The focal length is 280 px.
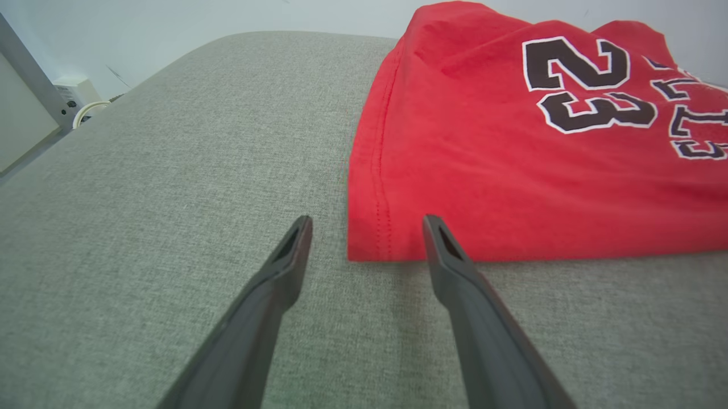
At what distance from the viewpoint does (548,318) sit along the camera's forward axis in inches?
4.67

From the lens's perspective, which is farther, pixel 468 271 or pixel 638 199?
pixel 638 199

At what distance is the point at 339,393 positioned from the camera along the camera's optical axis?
10.6 cm

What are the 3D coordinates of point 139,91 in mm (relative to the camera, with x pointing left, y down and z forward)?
(205, -115, 244)

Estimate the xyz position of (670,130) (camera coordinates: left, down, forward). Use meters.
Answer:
(-0.202, -0.057, 0.170)

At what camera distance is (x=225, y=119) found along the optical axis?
0.199m

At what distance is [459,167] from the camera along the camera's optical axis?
0.511 ft

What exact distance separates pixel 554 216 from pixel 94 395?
219 mm

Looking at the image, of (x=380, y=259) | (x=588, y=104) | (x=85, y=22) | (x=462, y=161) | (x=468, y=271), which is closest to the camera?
(x=468, y=271)

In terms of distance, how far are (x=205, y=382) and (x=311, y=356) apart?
0.061 metres

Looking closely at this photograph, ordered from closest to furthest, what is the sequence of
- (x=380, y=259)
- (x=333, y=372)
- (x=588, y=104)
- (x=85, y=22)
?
(x=333, y=372), (x=380, y=259), (x=588, y=104), (x=85, y=22)

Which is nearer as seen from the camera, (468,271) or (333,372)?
(468,271)

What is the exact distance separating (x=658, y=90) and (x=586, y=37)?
0.216 feet

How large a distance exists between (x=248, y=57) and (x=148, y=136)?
0.480 feet

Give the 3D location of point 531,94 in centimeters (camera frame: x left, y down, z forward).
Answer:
(-12.3, -9.0, 19.8)

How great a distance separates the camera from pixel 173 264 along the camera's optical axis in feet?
0.430

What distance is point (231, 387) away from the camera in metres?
0.057

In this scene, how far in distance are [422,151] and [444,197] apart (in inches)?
1.32

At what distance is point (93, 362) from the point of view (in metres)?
0.109

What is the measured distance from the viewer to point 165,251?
13.5 centimetres

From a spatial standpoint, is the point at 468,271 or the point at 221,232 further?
the point at 221,232

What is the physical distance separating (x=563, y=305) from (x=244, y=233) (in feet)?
0.510

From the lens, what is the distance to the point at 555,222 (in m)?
0.135
